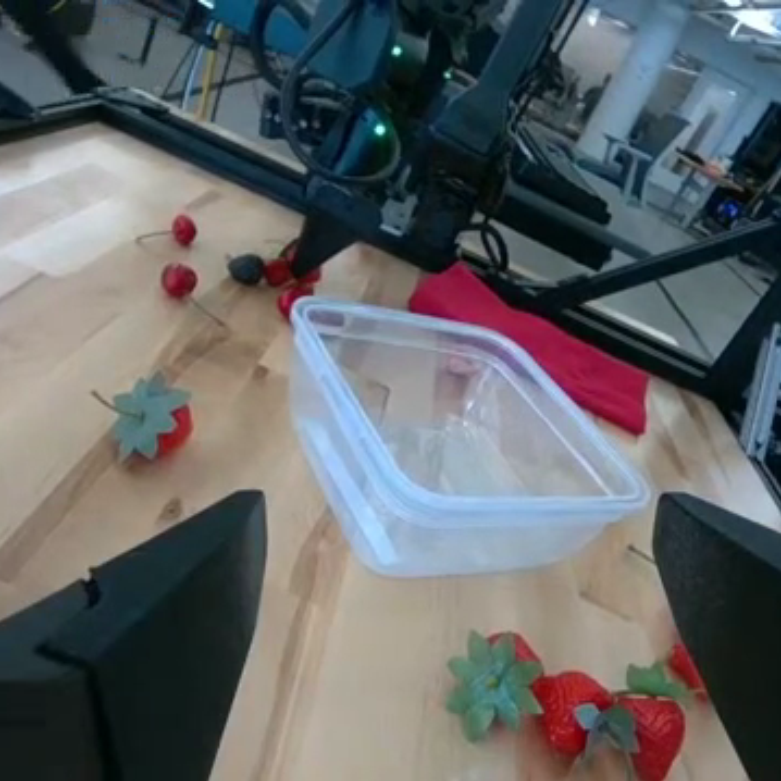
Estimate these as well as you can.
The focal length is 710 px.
[request] distance left right from fingers to the red cherry at column 179, row 275?
[reply] Probably 16.0 centimeters to the left.
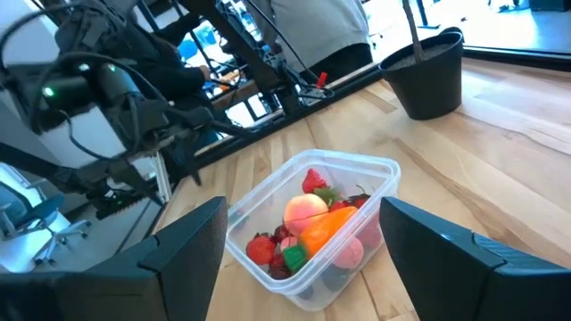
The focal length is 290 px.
[request] distance left right from fingers to the tupperware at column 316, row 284?
[reply] Probably 1.6 centimeters to the right.
